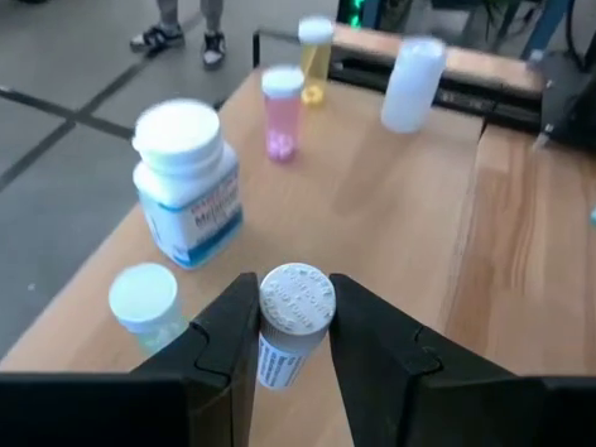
Width of the white cap at [143, 289] please.
1) 1.4 centimeters
2) 0.8 centimeters
3) 0.4 centimeters
4) 2.6 centimeters
4

Depth of the pink bottle from the viewer?
1) 50.7 centimeters
2) 6.6 centimeters
3) 13.0 centimeters
4) 25.6 centimeters
4

